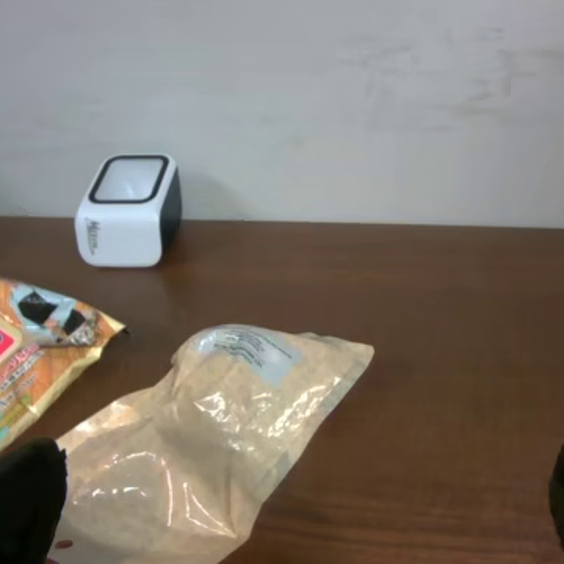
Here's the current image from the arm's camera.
Q: Left or right: where is the white packet @ (182, 455) relative to the jaws?
A: Left.
Q: By how much should the gripper move forward to bring its tips level with the white packet @ (182, 455)? A rough figure will do.
A: 148 millimeters.
